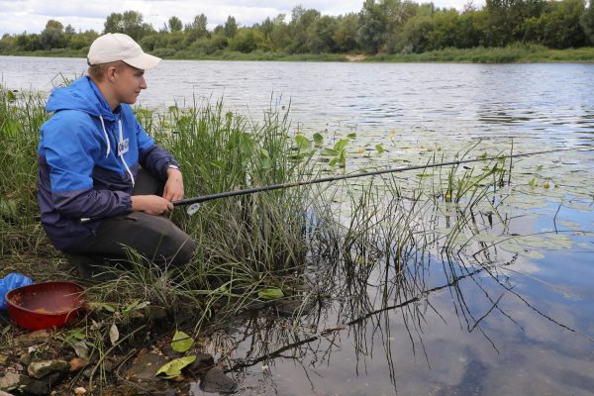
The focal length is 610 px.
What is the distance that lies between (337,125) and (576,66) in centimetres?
2859

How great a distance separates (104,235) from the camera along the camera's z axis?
9.77 feet

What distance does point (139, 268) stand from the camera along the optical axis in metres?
3.08

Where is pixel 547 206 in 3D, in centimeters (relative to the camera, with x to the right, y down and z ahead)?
(205, 7, 497)

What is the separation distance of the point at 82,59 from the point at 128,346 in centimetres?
5729

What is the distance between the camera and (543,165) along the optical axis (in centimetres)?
646

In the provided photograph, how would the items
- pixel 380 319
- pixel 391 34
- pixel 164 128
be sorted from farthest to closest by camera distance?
pixel 391 34
pixel 164 128
pixel 380 319

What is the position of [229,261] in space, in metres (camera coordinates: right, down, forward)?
(-0.38, 0.36, 3.42)

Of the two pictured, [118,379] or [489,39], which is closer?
[118,379]

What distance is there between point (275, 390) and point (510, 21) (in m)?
58.5

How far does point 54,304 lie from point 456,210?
125 inches

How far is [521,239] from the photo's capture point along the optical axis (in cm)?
423

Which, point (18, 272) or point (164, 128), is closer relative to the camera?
point (18, 272)

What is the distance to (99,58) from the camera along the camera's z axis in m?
2.89

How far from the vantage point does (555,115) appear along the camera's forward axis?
1202cm

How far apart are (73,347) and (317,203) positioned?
1.89m

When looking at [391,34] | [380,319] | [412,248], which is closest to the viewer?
[380,319]

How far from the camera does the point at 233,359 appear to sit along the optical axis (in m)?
2.80

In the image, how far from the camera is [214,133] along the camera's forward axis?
14.1 feet

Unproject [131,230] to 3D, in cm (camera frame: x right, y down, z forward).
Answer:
(-81, 16, 298)

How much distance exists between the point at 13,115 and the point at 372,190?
3.21 m

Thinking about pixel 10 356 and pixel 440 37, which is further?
pixel 440 37

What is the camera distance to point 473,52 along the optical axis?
4906cm
